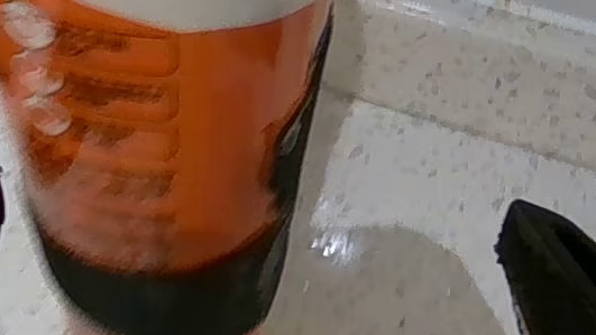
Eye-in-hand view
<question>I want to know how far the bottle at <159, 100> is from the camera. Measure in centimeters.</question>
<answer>I'd estimate 10.0 centimeters.</answer>
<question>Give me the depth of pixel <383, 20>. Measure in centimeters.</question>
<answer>It's roughly 25.9 centimeters from the lens.</answer>
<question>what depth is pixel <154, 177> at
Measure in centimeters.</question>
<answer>Estimated at 11.1 centimeters.</answer>
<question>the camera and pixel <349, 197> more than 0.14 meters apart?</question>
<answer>Yes.</answer>
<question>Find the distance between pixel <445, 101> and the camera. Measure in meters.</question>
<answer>Estimated at 0.244 meters.</answer>
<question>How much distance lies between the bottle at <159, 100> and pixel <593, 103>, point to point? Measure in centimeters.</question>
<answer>Estimated: 18.5 centimeters.</answer>
